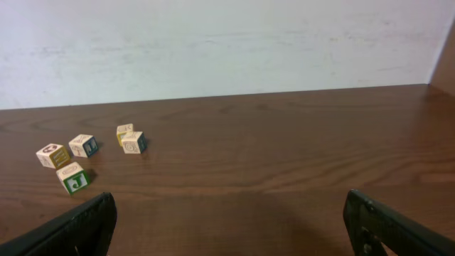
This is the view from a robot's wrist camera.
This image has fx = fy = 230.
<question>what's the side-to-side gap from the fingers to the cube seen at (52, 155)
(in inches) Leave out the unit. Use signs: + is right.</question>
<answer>-11.3</answer>
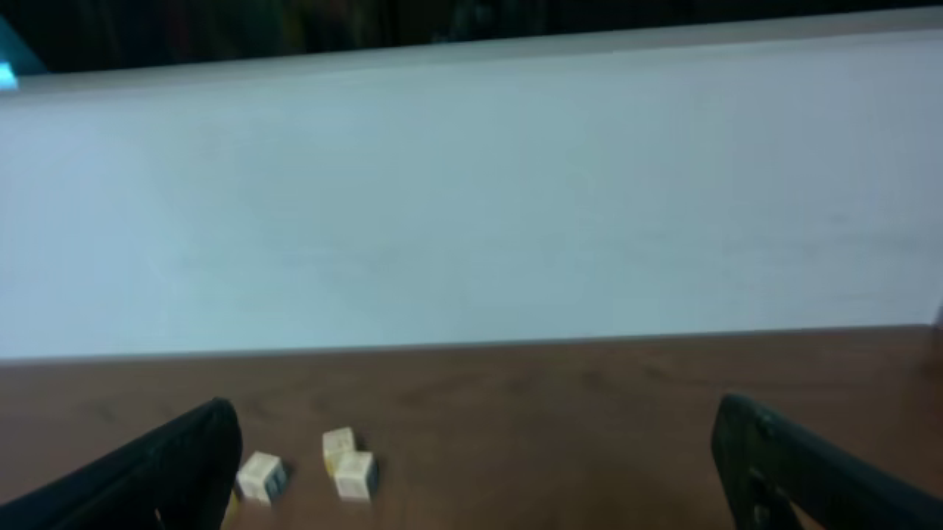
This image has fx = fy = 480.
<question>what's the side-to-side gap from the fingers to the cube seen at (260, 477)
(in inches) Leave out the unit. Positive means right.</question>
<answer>-7.8</answer>
